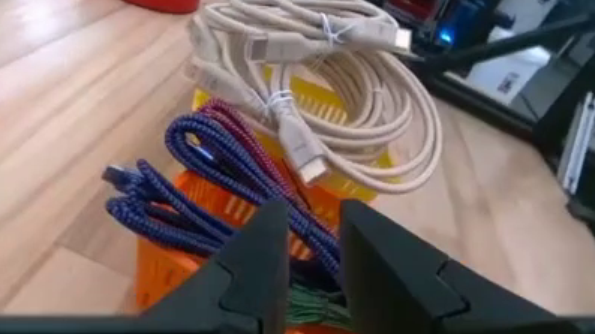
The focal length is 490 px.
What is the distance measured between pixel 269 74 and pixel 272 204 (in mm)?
218

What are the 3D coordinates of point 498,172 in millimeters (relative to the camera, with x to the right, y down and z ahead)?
(246, 7, 610)

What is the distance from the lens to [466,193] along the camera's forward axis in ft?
1.693

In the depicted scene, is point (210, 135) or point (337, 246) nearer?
point (210, 135)

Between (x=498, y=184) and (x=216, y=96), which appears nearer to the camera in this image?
(x=216, y=96)

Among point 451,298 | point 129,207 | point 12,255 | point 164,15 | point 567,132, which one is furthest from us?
point 567,132

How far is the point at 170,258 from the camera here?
19.6cm

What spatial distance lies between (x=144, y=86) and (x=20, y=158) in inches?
5.60

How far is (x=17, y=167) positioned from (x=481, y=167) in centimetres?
50.4

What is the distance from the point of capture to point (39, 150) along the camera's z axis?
0.958 ft

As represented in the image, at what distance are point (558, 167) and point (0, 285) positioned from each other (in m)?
0.720

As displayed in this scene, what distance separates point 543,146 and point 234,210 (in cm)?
63.7

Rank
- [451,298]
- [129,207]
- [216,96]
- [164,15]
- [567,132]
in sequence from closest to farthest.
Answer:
[451,298]
[129,207]
[216,96]
[164,15]
[567,132]

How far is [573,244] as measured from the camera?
0.538 metres

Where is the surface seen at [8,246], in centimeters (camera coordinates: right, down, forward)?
(-14.4, 3.9, 23.5)

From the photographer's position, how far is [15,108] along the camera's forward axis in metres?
0.312

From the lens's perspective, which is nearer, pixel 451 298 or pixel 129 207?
pixel 451 298

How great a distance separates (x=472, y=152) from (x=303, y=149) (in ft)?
1.338

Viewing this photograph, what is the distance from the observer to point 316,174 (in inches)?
10.98

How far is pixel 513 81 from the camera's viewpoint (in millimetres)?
3792

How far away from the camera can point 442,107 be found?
0.719 meters

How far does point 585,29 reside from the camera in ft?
2.205

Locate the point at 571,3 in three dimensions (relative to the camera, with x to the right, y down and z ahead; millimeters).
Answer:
(2401, -1437, 4281)
